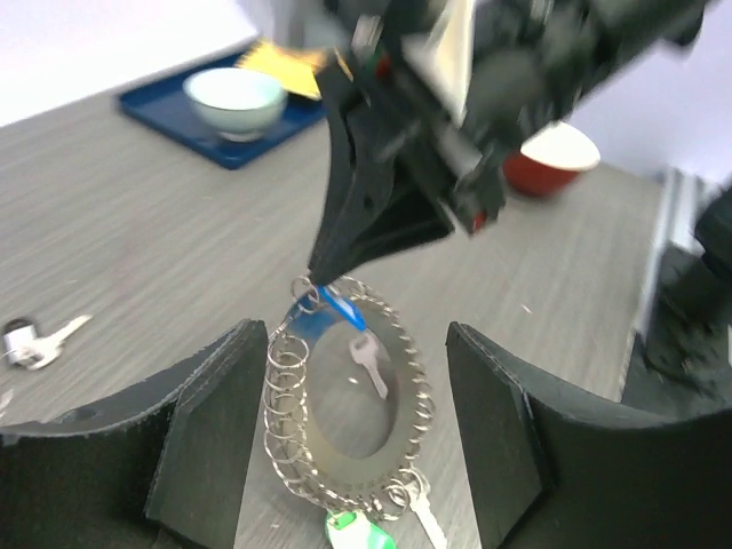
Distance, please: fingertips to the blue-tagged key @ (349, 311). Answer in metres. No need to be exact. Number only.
0.12
